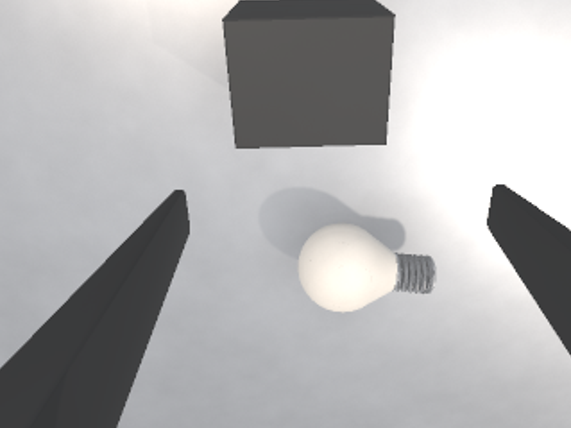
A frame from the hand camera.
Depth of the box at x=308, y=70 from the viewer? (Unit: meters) The camera is 0.191m from the box at x=308, y=70.
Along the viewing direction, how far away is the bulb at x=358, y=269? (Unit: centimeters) Estimated at 27.2cm.
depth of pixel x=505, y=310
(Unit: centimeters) Around 35.7cm.
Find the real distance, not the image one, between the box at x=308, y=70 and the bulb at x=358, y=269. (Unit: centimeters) About 12.9cm apart.
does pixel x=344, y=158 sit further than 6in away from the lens Yes.
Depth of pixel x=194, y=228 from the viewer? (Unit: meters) 0.320m or so.
